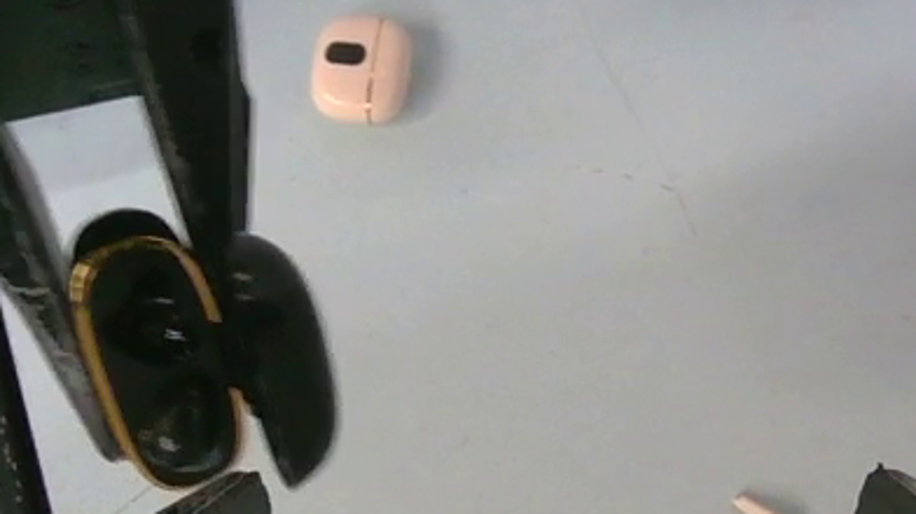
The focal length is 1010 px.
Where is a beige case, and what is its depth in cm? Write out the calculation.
Pixel: (363, 61)
Endpoints: (361, 17), (361, 122)
Size in the image = 122 − 17 = 105 px
Real size ≈ 5.1 cm
Depth = focal length × real size / size in the image = 1010 × 5.1 / 105 = 49.1 cm
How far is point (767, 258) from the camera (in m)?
0.479
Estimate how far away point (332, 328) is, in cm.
45.3
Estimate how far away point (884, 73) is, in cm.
51.4
